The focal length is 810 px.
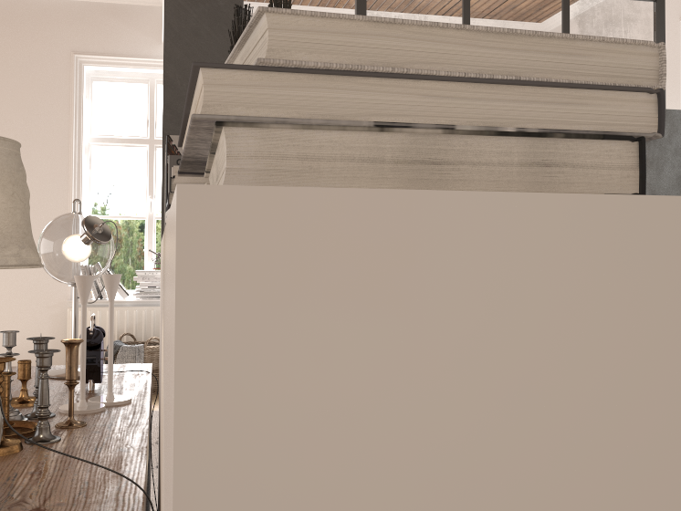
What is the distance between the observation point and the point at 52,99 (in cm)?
628

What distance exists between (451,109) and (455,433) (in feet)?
0.44

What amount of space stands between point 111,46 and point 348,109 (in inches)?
256

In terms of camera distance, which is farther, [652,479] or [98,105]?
[98,105]

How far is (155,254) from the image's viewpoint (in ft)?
21.3

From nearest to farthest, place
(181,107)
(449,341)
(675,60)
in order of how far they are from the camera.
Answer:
(449,341) → (181,107) → (675,60)

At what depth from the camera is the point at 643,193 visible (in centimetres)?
36

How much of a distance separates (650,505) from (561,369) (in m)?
0.07

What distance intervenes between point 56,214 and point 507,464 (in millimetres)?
6395

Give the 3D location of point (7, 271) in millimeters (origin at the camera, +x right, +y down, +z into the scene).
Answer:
(-2551, 121, 6215)

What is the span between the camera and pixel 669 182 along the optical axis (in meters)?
2.66

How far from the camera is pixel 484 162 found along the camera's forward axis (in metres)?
0.35

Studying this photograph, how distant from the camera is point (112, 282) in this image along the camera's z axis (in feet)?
5.32

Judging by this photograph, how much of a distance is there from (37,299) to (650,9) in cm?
503

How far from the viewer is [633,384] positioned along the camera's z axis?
34cm

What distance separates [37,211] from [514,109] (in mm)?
6389

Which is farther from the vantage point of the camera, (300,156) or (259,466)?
(300,156)

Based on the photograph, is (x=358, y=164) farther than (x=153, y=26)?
No

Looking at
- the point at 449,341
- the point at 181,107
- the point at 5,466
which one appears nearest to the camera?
the point at 449,341

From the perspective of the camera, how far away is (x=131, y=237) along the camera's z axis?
662 centimetres

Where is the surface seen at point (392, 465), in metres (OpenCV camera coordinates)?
(0.02, 0.08, 0.32)

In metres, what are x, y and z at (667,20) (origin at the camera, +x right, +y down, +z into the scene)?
(2.22, -1.60, 5.44)

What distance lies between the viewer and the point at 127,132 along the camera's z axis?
6.61 m
